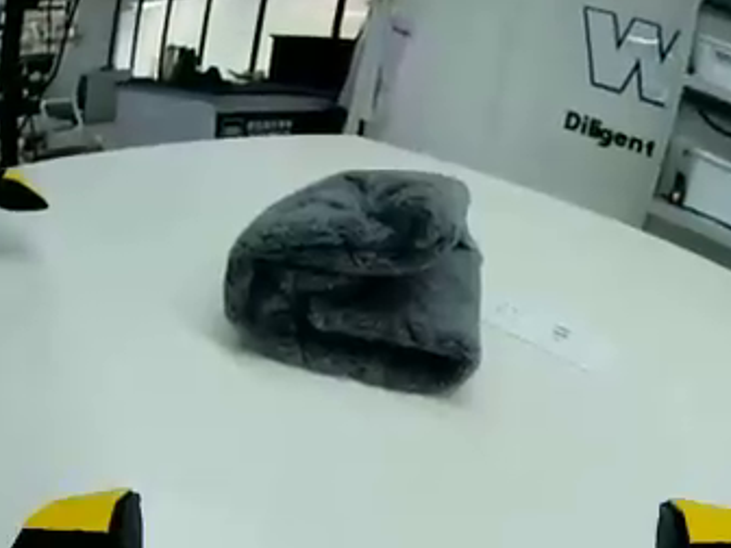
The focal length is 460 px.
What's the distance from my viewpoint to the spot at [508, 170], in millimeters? 2515 millimeters
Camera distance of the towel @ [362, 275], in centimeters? 24.3 centimeters
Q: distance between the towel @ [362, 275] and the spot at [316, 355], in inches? 2.0 inches
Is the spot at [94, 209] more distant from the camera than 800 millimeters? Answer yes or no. no
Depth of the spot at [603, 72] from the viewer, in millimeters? 2068 millimeters
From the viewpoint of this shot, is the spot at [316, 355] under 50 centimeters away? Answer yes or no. yes
